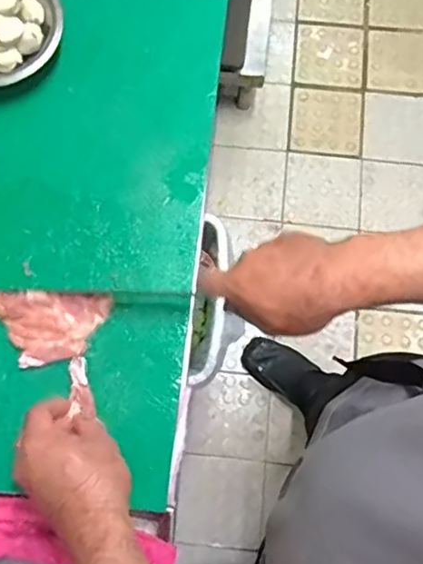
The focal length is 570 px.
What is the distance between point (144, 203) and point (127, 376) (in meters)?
0.186

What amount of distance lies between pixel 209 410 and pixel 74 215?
3.060 ft

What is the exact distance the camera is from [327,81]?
1.630 metres

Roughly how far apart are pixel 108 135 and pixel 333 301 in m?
0.335

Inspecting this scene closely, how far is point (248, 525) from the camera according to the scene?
1340mm

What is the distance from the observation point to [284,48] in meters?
1.652

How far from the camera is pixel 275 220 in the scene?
1.537 m

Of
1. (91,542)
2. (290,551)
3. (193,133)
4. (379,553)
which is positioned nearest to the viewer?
(379,553)

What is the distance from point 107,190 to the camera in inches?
24.51

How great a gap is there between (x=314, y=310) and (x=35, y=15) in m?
0.464

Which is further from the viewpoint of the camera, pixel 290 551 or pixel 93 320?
pixel 93 320

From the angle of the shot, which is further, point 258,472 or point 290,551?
point 258,472

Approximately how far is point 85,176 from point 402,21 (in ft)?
4.603

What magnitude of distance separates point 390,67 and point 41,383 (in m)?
1.444

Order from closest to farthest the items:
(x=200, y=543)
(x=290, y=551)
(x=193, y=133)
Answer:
(x=290, y=551)
(x=193, y=133)
(x=200, y=543)

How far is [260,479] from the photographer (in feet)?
4.498

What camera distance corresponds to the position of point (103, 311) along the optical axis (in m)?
0.584

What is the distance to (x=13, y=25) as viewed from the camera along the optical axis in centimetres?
63.2

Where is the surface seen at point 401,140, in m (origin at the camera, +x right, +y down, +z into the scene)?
(0.515, -0.386, 1.593)

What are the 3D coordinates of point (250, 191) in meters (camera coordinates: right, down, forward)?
(0.100, -0.243, 1.546)

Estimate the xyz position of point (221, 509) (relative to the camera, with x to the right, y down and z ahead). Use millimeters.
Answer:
(22, 549, 1376)

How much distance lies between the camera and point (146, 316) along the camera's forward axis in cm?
59.3

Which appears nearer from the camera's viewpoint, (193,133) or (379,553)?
(379,553)
